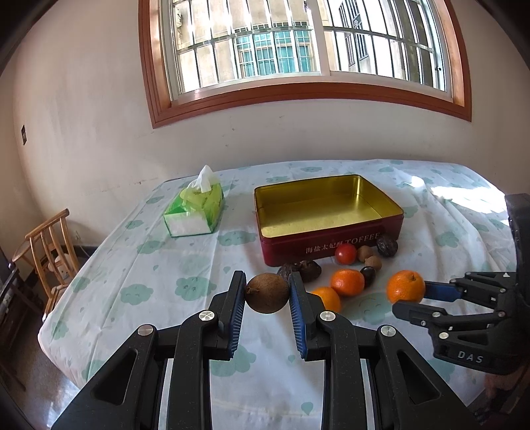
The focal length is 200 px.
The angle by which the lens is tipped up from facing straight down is 59 deg.
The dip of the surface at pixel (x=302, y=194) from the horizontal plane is 87 deg.
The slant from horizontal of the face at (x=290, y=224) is 1 deg.
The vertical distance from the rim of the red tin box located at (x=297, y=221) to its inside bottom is 5 cm.
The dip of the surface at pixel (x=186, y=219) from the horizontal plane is 82 deg.
